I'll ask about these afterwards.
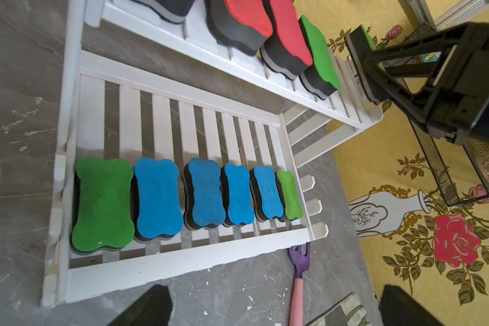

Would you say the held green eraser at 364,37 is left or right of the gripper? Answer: Right.
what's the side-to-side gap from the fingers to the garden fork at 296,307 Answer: 4.7 cm right.
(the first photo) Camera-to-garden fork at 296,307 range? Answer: Approx. 43.5 cm.
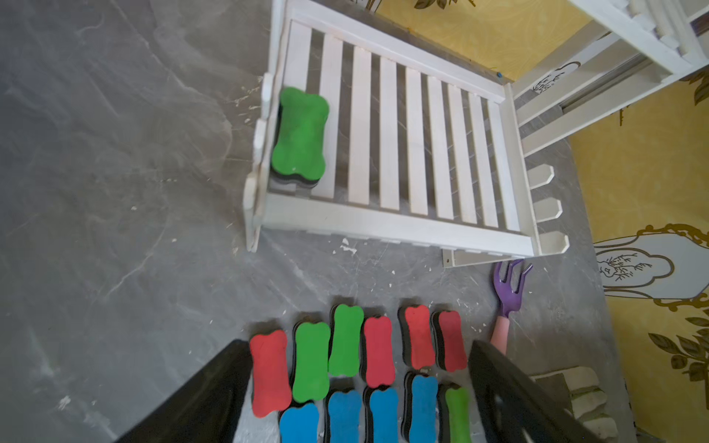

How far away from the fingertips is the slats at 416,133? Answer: Approx. 21.7 cm.
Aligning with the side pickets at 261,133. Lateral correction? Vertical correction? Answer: 5.9 cm left; 6.1 cm up.
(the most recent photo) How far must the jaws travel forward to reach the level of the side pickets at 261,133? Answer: Approx. 9.6 cm.
